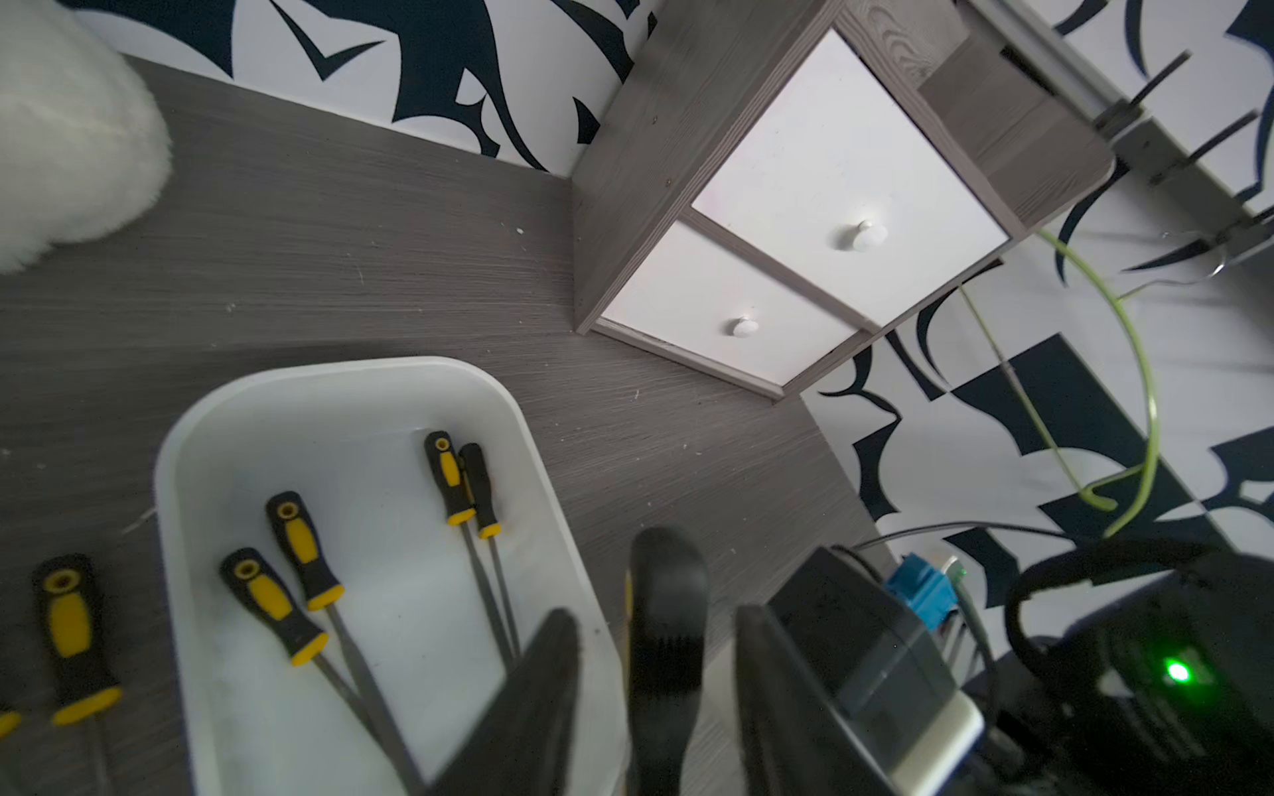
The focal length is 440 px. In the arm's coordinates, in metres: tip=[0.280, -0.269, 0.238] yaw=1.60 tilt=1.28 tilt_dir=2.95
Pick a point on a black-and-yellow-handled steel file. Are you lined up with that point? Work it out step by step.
Black-and-yellow-handled steel file: pixel (294, 526)
Where the gripper would land if lowered vertically: (395, 741)
Offset right in the image ≈ -0.082 m
Offset up in the image ≈ 0.079 m
Image right, in the arm's axes = (cos(yaw), sin(yaw)) = (cos(1.60), sin(1.60)) = (-0.029, 1.000)
Image up, in the arm's axes = (-sin(yaw), cos(yaw)) = (-1.000, -0.029)
Move = offset right × image right + offset up × image up = -0.082 × (-0.029, 1.000) + 0.079 × (-1.000, -0.029) = (-0.077, -0.084) m
Target = tip + move = (0.280, -0.269) + (-0.077, -0.084) = (0.203, -0.353) m
Length of the move = √((-0.077)² + (-0.084)²) = 0.114 m
Lined up (within 0.02 m)? 0.114 ≥ 0.02, so no
